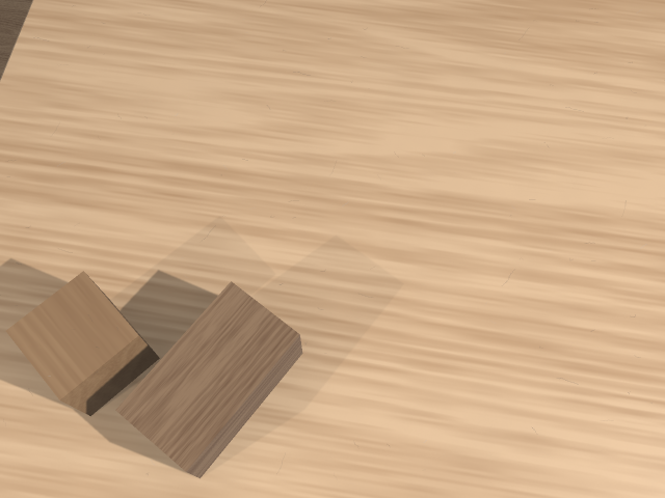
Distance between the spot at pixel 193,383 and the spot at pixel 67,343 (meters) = 0.066
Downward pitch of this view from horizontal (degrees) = 67
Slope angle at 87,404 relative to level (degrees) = 90
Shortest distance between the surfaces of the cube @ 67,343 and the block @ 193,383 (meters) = 0.014
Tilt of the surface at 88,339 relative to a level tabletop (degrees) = 0
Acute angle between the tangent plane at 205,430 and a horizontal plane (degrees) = 0
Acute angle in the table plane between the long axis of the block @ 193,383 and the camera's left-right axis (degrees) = 52
